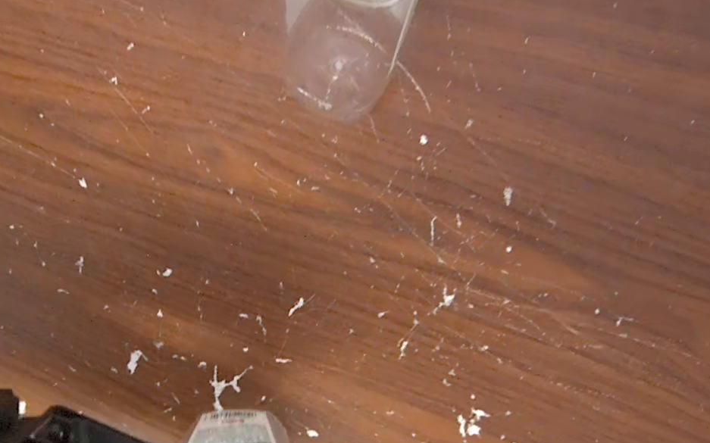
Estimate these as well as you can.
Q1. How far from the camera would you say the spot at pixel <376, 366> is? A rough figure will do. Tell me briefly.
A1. Around 311 mm.

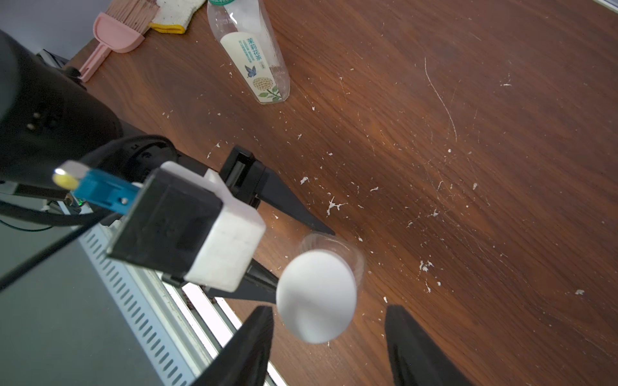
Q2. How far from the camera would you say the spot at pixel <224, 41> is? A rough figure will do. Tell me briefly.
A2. Around 251 mm.

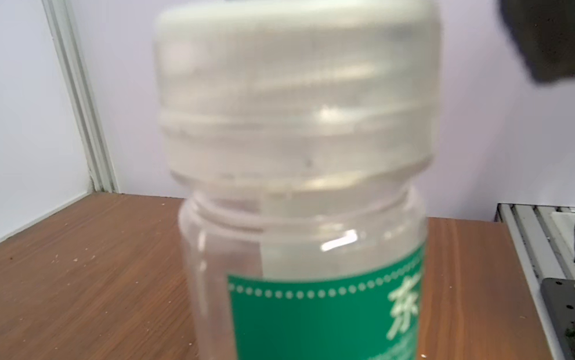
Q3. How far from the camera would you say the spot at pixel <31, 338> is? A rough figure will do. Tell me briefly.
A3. Around 362 mm.

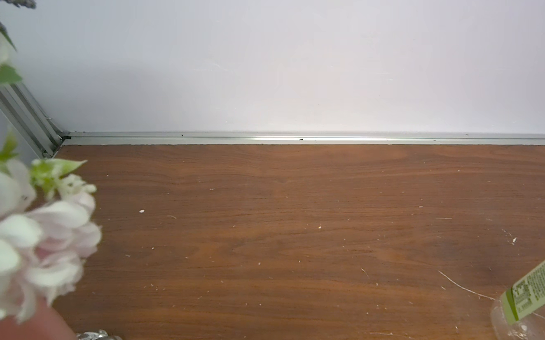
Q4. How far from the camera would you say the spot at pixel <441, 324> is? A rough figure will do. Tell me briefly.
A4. Around 259 mm.

